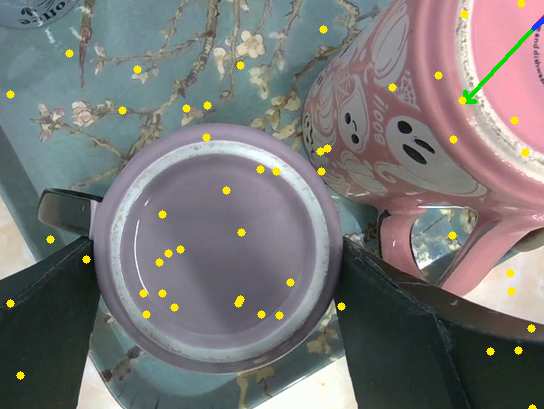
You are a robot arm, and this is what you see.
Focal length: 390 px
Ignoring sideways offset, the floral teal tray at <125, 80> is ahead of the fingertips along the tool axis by 10 cm.
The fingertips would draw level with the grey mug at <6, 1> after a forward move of 12 cm.
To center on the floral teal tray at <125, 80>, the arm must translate left.
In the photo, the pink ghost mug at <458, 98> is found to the right of the gripper.
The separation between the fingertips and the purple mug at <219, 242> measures 3 cm.
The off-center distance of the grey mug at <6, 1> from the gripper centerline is 10 cm to the left.
